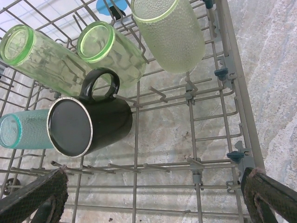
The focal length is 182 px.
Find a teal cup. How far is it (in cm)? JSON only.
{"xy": [23, 132], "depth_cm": 27.1}
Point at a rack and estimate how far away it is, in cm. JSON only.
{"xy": [190, 112], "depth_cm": 25.8}
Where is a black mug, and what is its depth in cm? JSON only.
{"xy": [88, 126], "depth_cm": 21.7}
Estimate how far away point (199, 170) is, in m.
0.224
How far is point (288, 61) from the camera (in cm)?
25.9
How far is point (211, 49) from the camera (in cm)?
32.0
